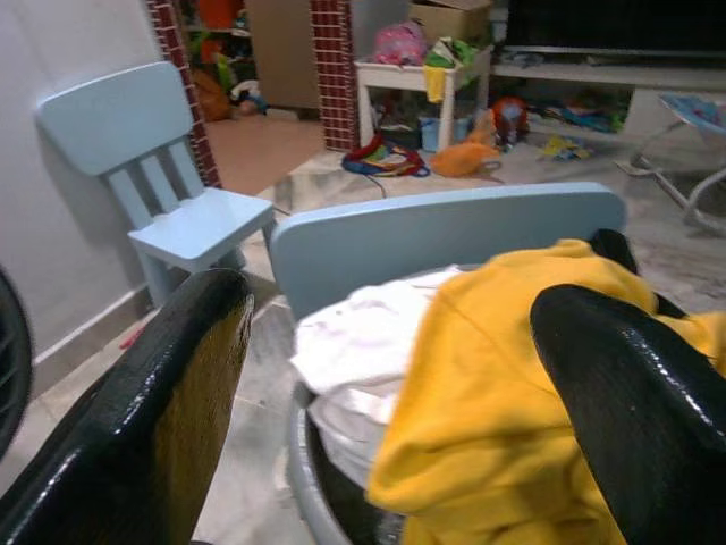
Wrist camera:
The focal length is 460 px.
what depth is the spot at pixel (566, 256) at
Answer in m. 0.332 metres
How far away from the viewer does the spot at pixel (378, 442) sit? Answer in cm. 28.3 centimetres
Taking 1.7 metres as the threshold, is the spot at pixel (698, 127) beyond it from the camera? Nope
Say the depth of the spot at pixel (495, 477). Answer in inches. 8.7 inches
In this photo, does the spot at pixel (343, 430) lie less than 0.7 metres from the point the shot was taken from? Yep
